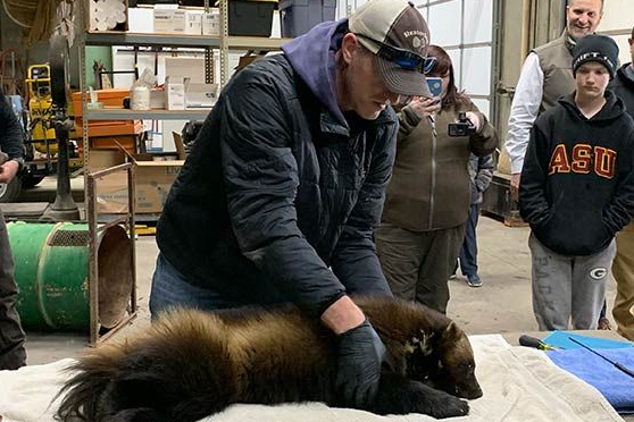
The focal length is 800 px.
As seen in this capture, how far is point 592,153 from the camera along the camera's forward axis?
382 centimetres

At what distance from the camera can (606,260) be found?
12.8 feet

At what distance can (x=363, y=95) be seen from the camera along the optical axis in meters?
2.19

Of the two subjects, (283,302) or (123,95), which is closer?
(283,302)

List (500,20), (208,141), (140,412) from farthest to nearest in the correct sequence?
(500,20) > (208,141) > (140,412)

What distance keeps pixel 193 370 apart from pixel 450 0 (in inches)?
409

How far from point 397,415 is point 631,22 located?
642 centimetres

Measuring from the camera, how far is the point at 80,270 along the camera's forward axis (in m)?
5.15

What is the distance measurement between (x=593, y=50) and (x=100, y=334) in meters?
3.53

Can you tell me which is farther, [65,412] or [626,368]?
[626,368]

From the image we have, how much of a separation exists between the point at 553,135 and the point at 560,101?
20cm

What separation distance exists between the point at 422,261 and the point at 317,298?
2463 mm

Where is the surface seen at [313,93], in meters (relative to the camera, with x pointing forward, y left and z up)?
(2.17, 0.01, 0.32)

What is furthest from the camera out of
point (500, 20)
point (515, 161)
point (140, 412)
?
point (500, 20)

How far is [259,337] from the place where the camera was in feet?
6.95

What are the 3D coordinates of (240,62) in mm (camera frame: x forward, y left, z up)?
(9346, 877, 1703)

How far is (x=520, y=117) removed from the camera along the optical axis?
4830mm

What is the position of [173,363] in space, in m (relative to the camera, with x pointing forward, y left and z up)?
(1.96, 0.35, -0.37)

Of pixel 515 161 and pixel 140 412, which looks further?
pixel 515 161

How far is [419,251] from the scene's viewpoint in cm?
434

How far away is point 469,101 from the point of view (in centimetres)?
458

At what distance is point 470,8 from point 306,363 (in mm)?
9514

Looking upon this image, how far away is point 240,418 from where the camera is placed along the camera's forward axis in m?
1.97
